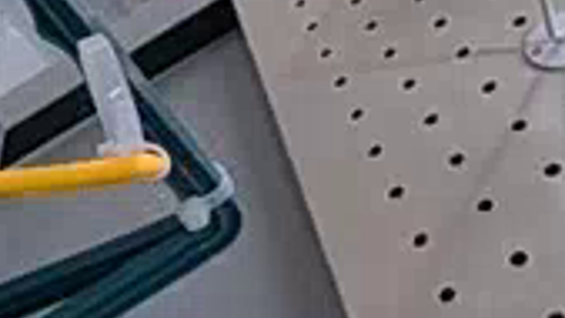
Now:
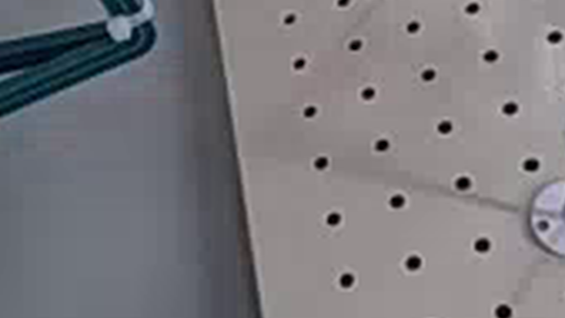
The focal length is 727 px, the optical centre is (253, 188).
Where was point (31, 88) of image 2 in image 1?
[98, 309]
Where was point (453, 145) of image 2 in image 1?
out of view
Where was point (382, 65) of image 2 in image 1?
[527, 221]
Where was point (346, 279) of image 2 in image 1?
out of view
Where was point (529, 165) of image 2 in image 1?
out of view
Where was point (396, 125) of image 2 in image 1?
out of view
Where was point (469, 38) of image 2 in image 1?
out of view
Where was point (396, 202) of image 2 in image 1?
out of view
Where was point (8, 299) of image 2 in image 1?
out of view
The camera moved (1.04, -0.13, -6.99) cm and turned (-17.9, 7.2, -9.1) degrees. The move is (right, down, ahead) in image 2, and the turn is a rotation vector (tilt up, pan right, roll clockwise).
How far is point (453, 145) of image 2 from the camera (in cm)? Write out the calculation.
In image 1: out of view, so can't triangulate
Estimated depth ≈ 31.9 cm
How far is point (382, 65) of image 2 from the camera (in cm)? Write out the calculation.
In image 1: (527, 221)
Lens distortion: small
With the camera's turn undone = (527, 221) rotated by (17.9, -7.2, 9.1) degrees = (442, 29)
Disparity in x = 442 - 382 = 60 px
Pixels from centre = 442 - 253 = 189 px
Depth = (focal length · move right - pixels from centre · move ahead) / disparity = (727 · 1.04 - 189 · (-6.99)) / 60 = (756.08 - (-1321.11)) / 60 = 2077.19 / 60 = 34.6 cm
